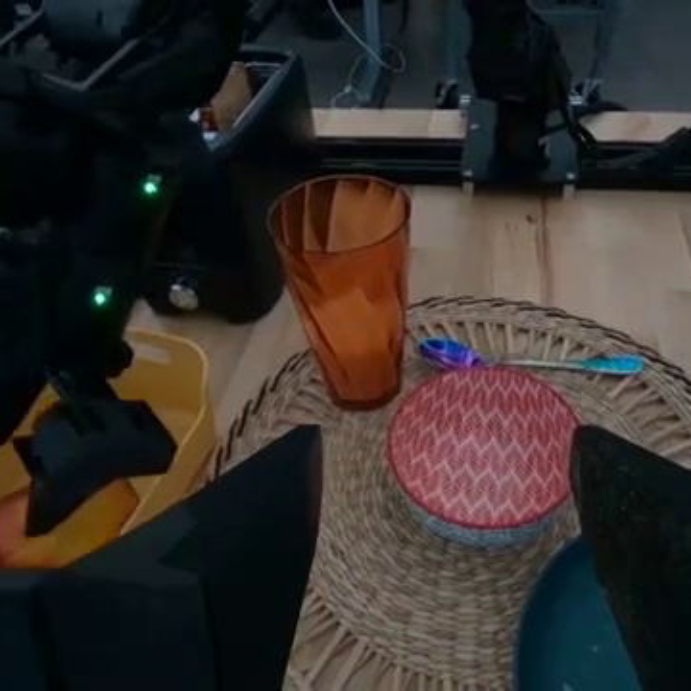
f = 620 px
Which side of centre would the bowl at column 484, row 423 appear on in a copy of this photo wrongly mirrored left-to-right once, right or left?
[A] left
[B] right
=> A
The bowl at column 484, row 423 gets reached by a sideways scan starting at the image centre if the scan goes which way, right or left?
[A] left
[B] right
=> B
